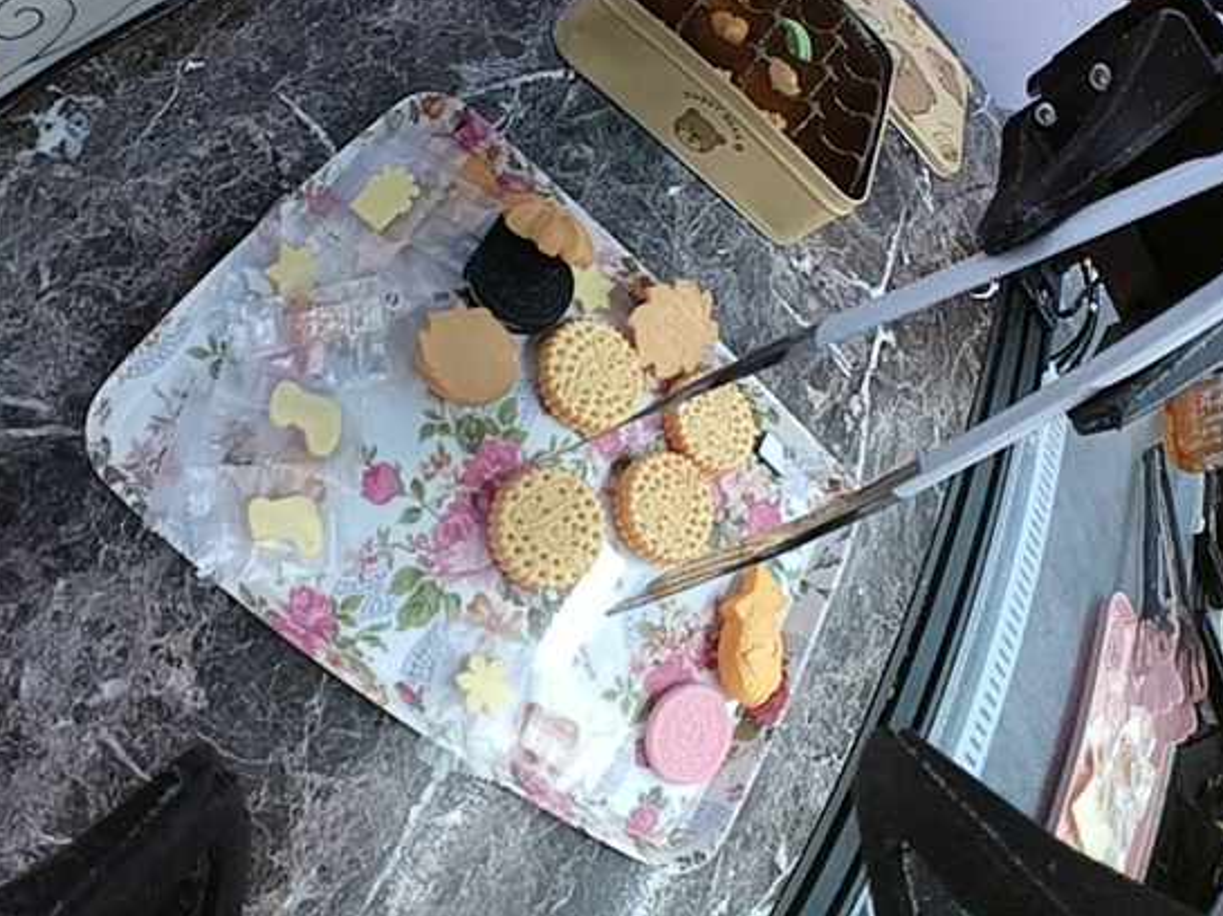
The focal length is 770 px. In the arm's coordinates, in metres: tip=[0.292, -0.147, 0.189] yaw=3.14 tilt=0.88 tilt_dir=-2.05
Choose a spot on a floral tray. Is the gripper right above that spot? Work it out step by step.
Floral tray: pixel (405, 582)
Where the gripper would land: (305, 697)
Gap right in the image ≈ 0.034 m
Gap up in the image ≈ 0.042 m
Image right, in the arm's axes = (cos(yaw), sin(yaw)) = (cos(3.14), sin(3.14)) = (-1.000, 0.002)
Image up, in the arm's axes = (-sin(yaw), cos(yaw)) = (-0.002, -1.000)
Move = gap right * image right + gap up * image up = 0.034 * (-1.000, 0.002) + 0.042 * (-0.002, -1.000) = (-0.034, -0.042) m
Goal = tip + move = (0.292, -0.147) + (-0.034, -0.042) = (0.258, -0.189) m
Distance to move = sqrt((-0.034)^2 + (-0.042)^2) = 0.054 m
Lined up (within 0.02 m)? 0.054 >= 0.02, so no
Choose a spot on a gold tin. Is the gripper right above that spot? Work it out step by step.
Gold tin: pixel (638, 32)
Where the gripper would land: (305, 697)
Gap right in the image ≈ 0.120 m
Gap up in the image ≈ 0.292 m
Image right, in the arm's axes = (cos(yaw), sin(yaw)) = (cos(3.14), sin(3.14)) = (-1.000, 0.002)
Image up, in the arm's axes = (-sin(yaw), cos(yaw)) = (-0.002, -1.000)
Move = gap right * image right + gap up * image up = 0.120 * (-1.000, 0.002) + 0.292 * (-0.002, -1.000) = (-0.121, -0.292) m
Goal = tip + move = (0.292, -0.147) + (-0.121, -0.292) = (0.171, -0.439) m
Distance to move = sqrt((-0.121)^2 + (-0.292)^2) = 0.316 m
Lined up (within 0.02 m)? 0.316 >= 0.02, so no
